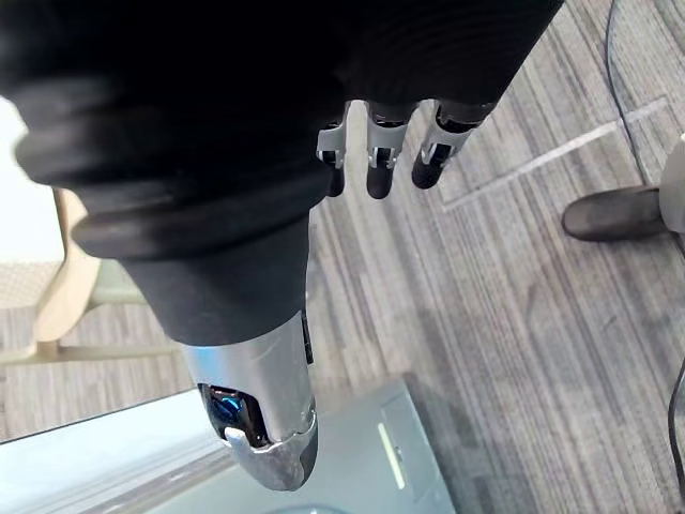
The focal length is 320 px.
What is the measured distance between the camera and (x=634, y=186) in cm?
43.0

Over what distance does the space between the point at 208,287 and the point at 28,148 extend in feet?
0.11

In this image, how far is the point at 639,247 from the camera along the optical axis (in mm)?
431

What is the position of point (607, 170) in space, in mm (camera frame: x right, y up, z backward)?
(382, 138, -452)

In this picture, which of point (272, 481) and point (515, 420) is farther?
point (515, 420)

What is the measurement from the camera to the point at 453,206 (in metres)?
0.57

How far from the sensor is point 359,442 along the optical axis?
1.438ft

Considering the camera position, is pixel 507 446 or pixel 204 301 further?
pixel 507 446

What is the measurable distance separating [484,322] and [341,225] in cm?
33.3

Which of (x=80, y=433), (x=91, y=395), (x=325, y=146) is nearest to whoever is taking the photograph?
(x=325, y=146)

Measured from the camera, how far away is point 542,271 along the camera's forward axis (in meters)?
0.50

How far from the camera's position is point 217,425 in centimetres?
7.6

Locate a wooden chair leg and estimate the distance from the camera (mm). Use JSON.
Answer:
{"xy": [60, 312], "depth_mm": 459}

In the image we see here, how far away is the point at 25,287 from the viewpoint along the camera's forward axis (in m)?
0.46

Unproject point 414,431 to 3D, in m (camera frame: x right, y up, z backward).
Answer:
(0.140, -0.284, -0.567)

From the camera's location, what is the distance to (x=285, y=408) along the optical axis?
0.08 meters

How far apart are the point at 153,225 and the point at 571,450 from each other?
0.62 metres

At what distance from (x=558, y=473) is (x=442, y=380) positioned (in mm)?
200
